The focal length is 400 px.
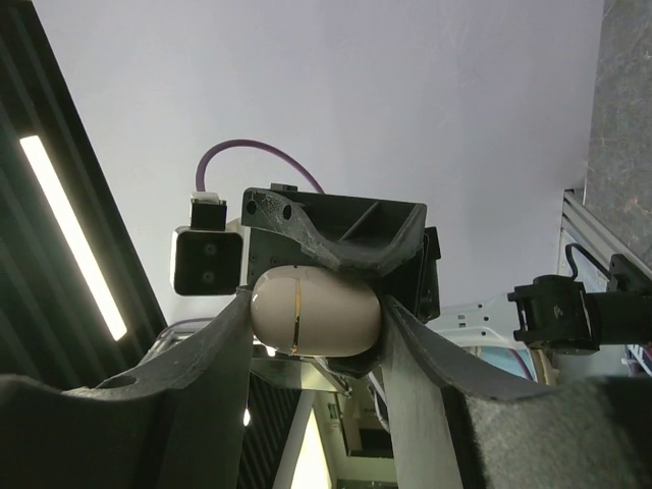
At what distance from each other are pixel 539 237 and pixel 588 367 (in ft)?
0.791

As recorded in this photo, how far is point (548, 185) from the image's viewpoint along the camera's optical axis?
710 mm

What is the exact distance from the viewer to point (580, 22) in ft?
1.941

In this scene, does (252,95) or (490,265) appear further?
(490,265)

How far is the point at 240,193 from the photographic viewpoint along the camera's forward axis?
82.0cm

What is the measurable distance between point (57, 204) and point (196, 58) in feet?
5.611

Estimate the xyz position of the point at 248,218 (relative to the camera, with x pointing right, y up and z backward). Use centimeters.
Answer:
(-4.2, 1.5, -22.3)

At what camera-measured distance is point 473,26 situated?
622 mm

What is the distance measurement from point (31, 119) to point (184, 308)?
1.688 metres

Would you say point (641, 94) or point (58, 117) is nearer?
point (641, 94)

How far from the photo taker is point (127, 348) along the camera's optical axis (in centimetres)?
242.8

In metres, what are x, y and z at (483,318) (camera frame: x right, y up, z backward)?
(0.200, -0.092, -0.497)

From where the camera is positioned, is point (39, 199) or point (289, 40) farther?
point (39, 199)

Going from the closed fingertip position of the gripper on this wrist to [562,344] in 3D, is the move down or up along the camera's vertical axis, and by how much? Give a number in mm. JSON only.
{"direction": "down", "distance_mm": 90}

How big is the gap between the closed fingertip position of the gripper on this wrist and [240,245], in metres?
0.126

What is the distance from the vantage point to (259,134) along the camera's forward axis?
2.492 ft

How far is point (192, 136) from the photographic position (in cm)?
78.4

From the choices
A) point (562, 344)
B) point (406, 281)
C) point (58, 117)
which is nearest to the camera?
point (406, 281)

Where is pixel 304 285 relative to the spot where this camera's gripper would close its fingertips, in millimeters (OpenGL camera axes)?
(-5, 8, 18)

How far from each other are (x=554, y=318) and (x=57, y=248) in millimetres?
2265

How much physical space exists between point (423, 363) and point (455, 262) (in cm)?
76.8

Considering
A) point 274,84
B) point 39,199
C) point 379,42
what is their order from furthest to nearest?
point 39,199, point 274,84, point 379,42

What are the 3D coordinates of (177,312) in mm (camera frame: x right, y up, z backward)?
(-369, -169, -1002)

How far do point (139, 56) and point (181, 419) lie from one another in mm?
829

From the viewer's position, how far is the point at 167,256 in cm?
92.8

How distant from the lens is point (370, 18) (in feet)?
2.108

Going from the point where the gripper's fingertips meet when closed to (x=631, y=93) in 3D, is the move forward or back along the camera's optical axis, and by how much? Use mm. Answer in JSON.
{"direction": "forward", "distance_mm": 327}
